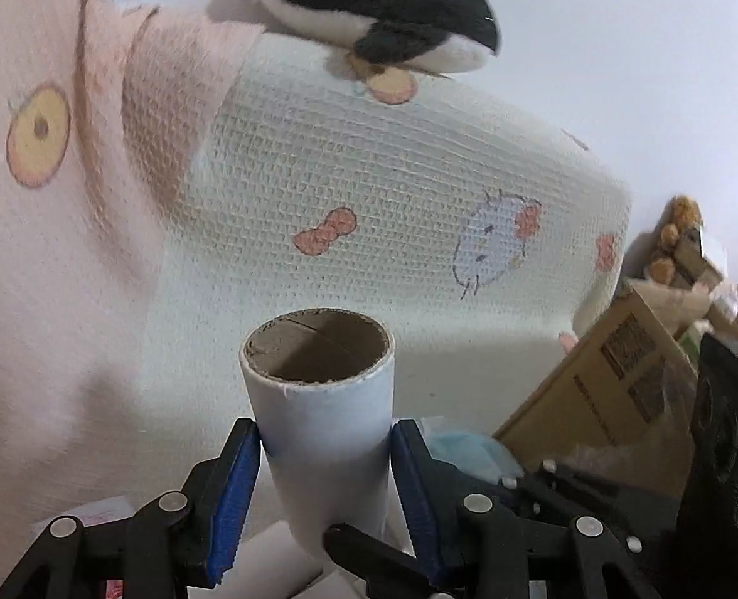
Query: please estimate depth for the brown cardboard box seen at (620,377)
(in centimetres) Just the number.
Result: 20.1
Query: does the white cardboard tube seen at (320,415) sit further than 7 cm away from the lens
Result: yes
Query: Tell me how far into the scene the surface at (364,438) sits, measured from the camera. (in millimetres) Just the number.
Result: 105
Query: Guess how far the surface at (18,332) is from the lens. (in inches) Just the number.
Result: 6.2
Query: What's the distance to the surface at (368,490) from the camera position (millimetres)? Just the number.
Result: 113
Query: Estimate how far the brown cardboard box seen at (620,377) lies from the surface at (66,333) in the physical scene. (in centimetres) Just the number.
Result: 36.3
